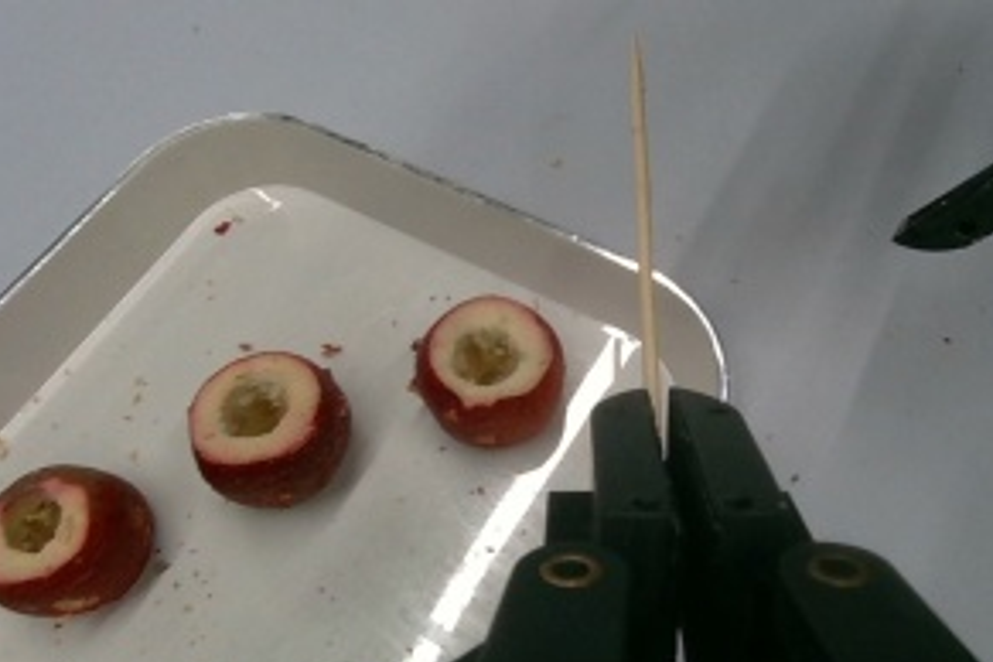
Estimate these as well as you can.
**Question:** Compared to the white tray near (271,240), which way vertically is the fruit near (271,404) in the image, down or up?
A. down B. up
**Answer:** A. down

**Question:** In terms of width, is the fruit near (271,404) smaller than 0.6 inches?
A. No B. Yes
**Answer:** A. No

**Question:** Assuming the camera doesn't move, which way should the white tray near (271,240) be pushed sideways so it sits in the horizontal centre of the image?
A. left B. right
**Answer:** B. right

